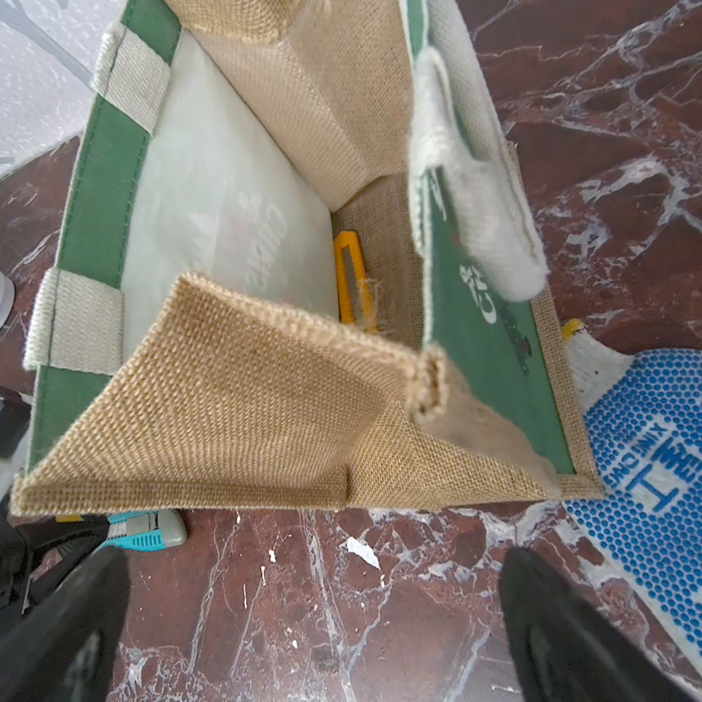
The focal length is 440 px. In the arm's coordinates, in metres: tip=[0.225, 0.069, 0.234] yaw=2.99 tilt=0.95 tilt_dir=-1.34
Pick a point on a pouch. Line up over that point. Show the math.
Pouch: pixel (241, 409)
Going straight down, the gripper lands at: (473, 528)
Gap right in the picture ~ -0.055 m
Gap up in the picture ~ 0.044 m
Picture right, in the arm's axes = (cos(yaw), sin(yaw)) = (cos(2.99), sin(2.99)) = (-0.989, 0.151)
Picture up, in the arm's axes = (-sin(yaw), cos(yaw)) = (-0.151, -0.989)
Move = gap right * picture right + gap up * picture up = -0.055 * (-0.989, 0.151) + 0.044 * (-0.151, -0.989) = (0.048, -0.052) m
New position = tip + move = (0.225, 0.069) + (0.048, -0.052) = (0.273, 0.017) m
Length of the move = sqrt(0.048**2 + (-0.052)**2) = 0.071 m
Lined up before moving (within 0.02 m)? 0.071 >= 0.02, so no
